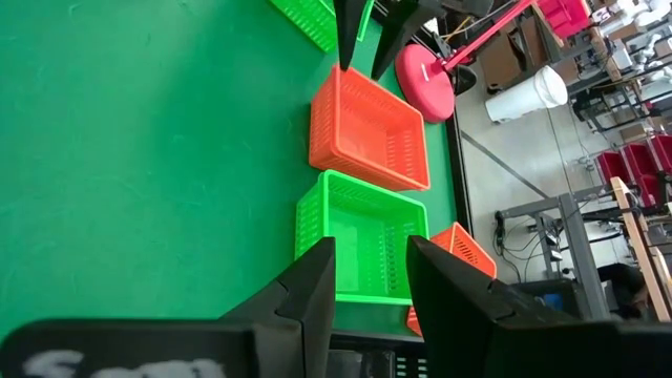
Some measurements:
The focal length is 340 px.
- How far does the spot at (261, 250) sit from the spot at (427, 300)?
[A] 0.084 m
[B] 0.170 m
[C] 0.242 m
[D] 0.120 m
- [C]
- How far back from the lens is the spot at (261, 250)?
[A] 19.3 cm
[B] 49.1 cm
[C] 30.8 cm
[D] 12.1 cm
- [C]
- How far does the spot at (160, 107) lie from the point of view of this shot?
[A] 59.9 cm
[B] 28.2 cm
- [B]
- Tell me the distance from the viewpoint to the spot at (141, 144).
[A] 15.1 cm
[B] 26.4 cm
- [B]
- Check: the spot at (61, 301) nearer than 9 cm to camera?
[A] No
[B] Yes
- [A]
